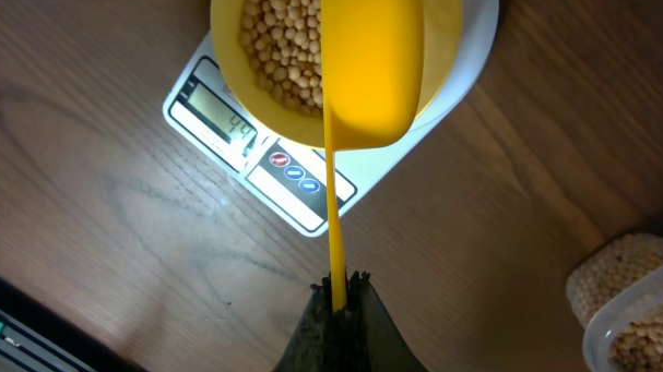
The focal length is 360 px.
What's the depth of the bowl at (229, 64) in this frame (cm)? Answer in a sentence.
In camera coordinates, the bowl at (229, 64) has a depth of 18.3cm.
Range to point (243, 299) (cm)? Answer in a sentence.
Measured from the camera, point (243, 299) is 32.4cm away.
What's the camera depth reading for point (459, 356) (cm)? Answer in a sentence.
From the lens, point (459, 356) is about 32.6cm away.
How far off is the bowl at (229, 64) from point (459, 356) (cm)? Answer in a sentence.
The Euclidean distance from point (459, 356) to the bowl at (229, 64) measures 31.3cm.
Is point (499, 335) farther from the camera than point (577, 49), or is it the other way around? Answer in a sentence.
Of point (499, 335) and point (577, 49), the one farther from the camera is point (499, 335).
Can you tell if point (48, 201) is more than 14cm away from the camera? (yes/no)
Yes
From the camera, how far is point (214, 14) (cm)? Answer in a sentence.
The z-distance from the camera to point (214, 14) is 17.1cm.
